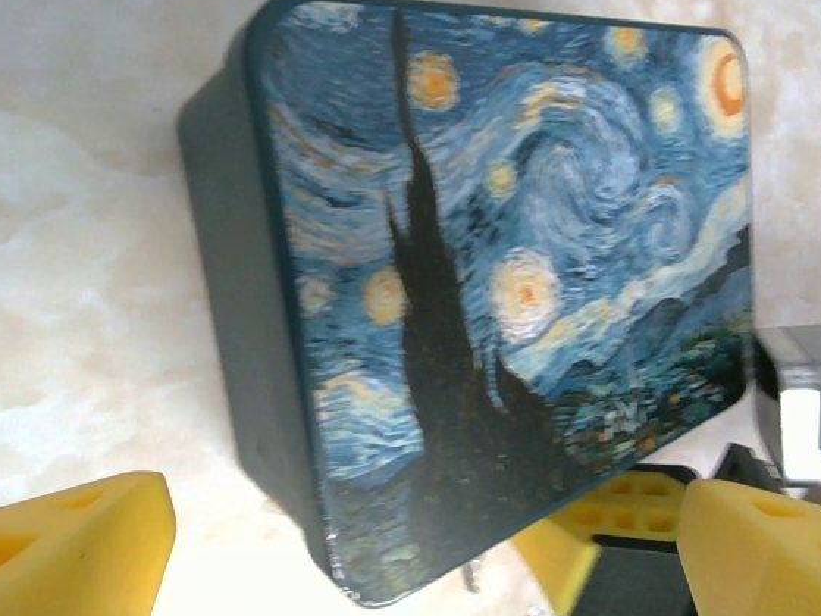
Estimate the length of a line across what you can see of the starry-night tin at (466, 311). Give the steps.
True size ≈ 12.8 cm
Endpoints: (462, 6), (471, 557)
Apparent size = √((471 − 462)² + (557 − 6)²) = 551 px
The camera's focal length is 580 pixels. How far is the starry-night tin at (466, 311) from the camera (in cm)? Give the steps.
Distance = focal length × true size ÷ apparent size = 580 × 12.8 ÷ 551 = 13.5 cm
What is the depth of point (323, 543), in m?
0.119
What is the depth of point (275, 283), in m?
0.110
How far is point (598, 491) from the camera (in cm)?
21.0
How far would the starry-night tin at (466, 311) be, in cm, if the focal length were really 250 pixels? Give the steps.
Distance = focal length × true size ÷ apparent size = 250 × 12.8 ÷ 551 = 5.8 cm
